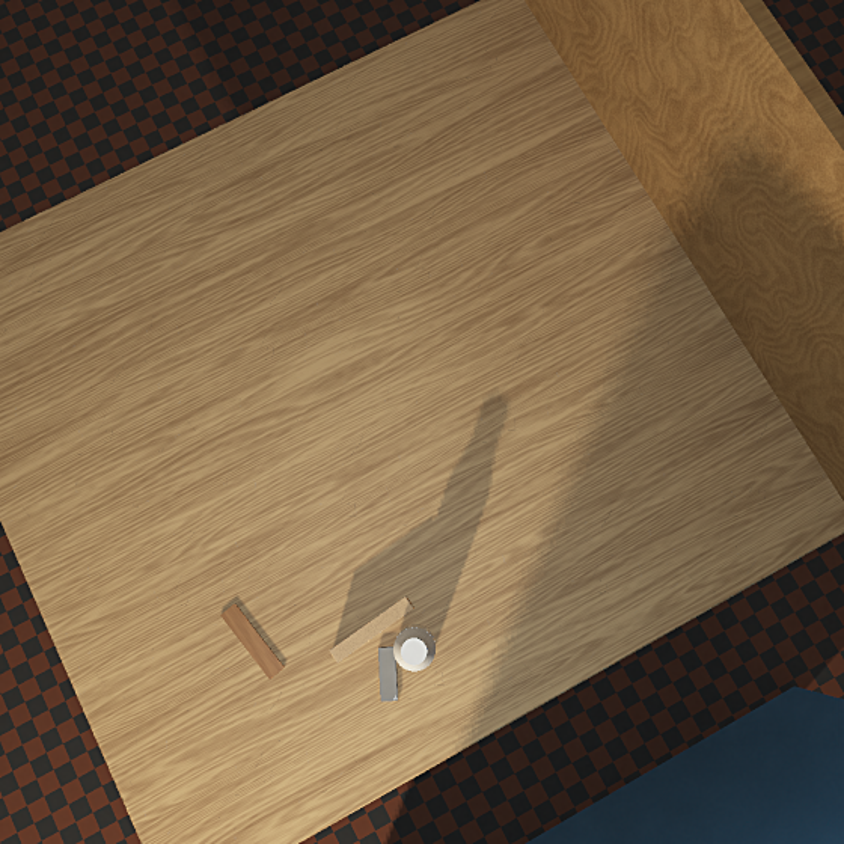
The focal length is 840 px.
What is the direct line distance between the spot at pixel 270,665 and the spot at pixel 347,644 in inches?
4
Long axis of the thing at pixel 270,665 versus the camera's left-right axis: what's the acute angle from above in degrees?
50
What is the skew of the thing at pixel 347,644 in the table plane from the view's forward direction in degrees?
57
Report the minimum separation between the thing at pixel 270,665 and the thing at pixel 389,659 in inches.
5
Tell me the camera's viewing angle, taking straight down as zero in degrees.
11
